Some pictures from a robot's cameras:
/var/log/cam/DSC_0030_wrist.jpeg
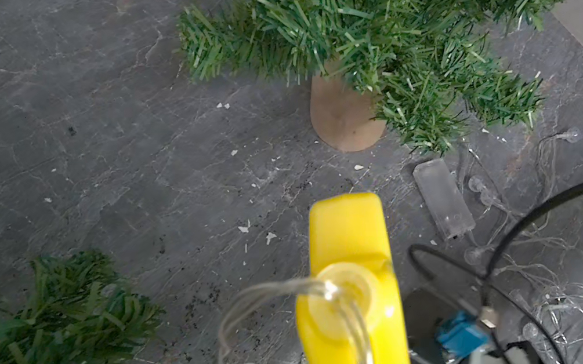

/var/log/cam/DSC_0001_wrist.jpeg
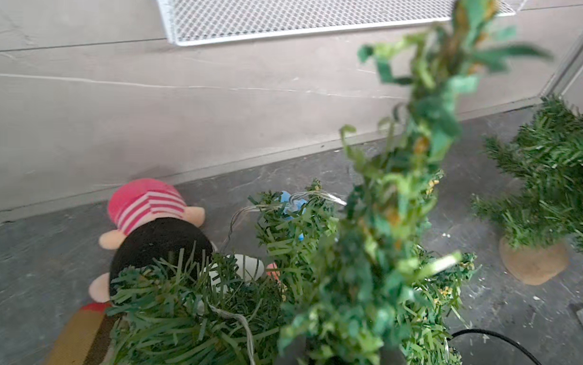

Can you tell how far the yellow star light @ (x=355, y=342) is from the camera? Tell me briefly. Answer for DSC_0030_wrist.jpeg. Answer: The camera is 0.064 metres from the yellow star light @ (x=355, y=342).
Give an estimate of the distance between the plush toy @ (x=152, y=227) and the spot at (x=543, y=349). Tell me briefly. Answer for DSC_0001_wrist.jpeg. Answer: Around 0.532 metres.
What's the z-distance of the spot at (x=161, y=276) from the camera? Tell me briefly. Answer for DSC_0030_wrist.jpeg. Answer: I'd say 0.352 metres.
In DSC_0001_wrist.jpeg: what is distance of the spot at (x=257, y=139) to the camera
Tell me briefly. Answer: 0.583 metres.
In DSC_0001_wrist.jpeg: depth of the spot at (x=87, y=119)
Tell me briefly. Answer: The spot at (x=87, y=119) sits about 0.478 metres away.
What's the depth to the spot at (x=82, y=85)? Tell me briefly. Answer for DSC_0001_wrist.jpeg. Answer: Around 0.439 metres.
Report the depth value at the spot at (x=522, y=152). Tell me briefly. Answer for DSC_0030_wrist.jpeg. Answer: That's 0.406 metres.
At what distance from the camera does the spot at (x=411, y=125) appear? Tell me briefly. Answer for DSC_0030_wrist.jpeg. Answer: That's 0.219 metres.
